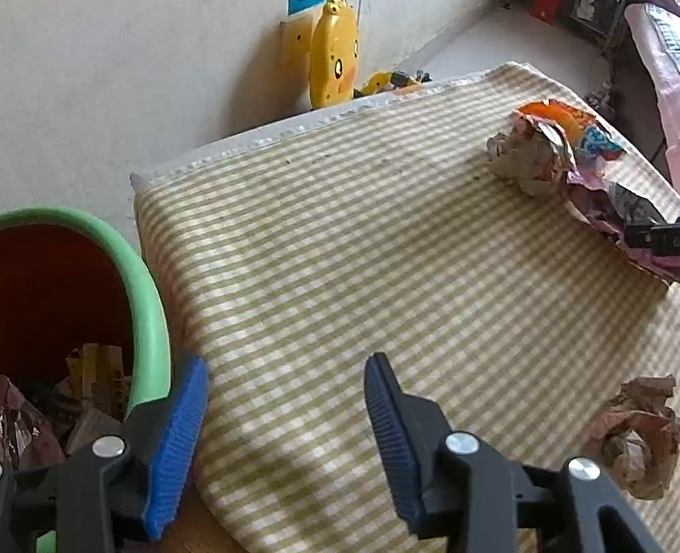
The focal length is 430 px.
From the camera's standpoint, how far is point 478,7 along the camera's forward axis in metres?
1.56

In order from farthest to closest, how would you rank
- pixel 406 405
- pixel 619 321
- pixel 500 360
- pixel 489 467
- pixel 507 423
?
pixel 619 321 → pixel 500 360 → pixel 507 423 → pixel 406 405 → pixel 489 467

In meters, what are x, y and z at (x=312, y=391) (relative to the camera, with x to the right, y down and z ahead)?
(-0.014, 0.064, 0.231)

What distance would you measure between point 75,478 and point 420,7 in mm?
1314

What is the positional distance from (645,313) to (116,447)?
38.2 centimetres

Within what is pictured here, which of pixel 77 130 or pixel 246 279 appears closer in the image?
pixel 246 279

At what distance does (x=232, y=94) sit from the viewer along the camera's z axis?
61.3cm

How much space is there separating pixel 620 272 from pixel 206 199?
0.35 meters

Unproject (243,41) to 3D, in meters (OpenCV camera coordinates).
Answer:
(-0.138, -0.354, 0.558)

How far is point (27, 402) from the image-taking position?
0.931 ft

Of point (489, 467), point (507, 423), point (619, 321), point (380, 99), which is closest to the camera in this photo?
point (489, 467)

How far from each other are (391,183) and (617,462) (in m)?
0.26

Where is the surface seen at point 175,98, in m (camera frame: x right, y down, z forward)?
(-0.220, -0.243, 0.511)

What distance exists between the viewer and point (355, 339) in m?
0.25

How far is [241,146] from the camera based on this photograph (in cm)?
32.9

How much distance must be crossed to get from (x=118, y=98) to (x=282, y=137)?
247 mm

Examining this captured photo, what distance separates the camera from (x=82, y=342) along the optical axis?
0.36m

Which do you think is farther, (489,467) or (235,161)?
(235,161)

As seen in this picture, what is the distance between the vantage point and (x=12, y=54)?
27.0 centimetres

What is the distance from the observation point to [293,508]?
0.20m

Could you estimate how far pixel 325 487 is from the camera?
0.661 feet

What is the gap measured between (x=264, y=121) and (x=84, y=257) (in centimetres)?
55.0

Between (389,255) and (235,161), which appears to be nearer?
(389,255)
